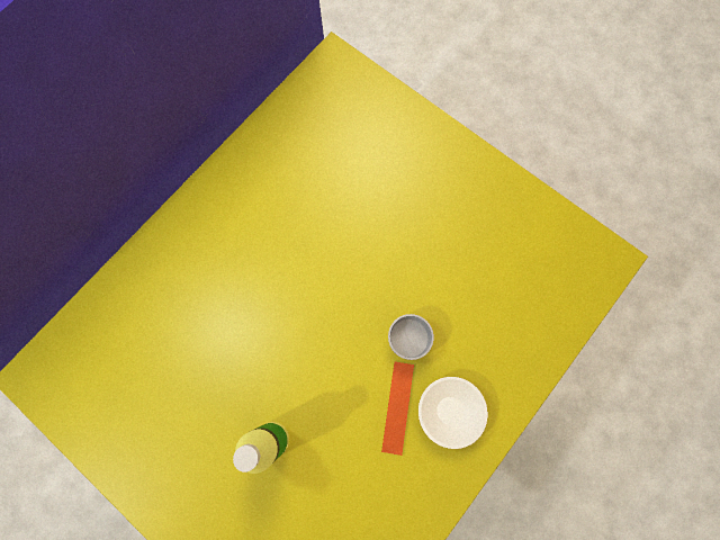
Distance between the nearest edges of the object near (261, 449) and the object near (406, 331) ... 0.204m
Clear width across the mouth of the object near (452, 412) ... 0.095m
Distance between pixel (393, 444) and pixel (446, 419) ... 0.091m
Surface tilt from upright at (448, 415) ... 90°
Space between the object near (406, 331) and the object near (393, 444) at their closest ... 0.008m
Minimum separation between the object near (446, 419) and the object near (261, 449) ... 0.202m
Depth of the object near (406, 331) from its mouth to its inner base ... 0.030m
